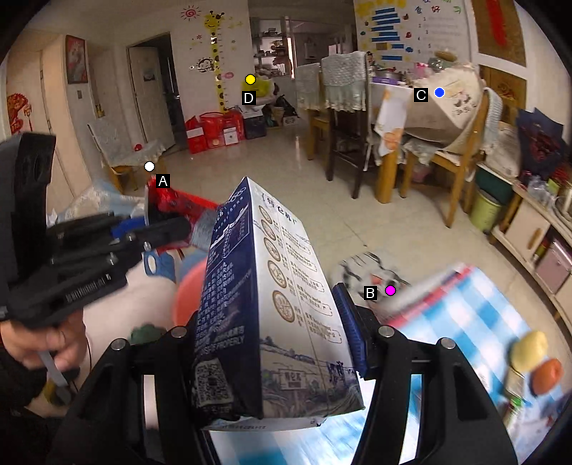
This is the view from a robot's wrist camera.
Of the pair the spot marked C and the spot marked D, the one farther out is the spot marked D.
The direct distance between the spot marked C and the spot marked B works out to 959 mm.
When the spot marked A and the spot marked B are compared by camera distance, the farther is the spot marked A.
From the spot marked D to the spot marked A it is 1913 mm.
